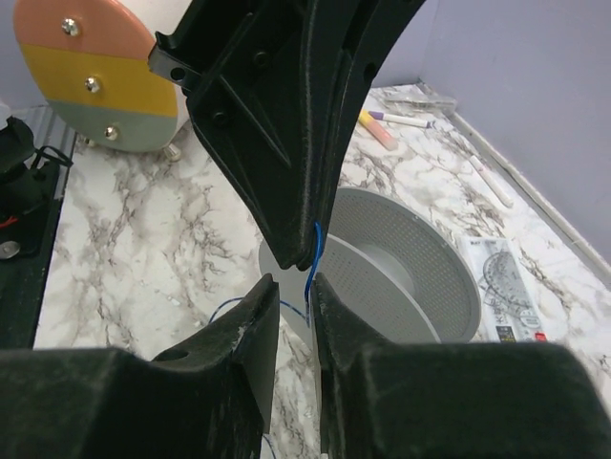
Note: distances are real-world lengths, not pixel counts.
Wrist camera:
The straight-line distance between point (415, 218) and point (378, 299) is 7.0cm.
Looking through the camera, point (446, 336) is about 34.7cm away.
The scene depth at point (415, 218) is 29.1cm.
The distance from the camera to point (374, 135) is 70.3cm.
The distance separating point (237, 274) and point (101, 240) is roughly 20.0cm.
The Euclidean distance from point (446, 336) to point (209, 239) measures 33.0cm.
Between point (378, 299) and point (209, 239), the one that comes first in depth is point (378, 299).
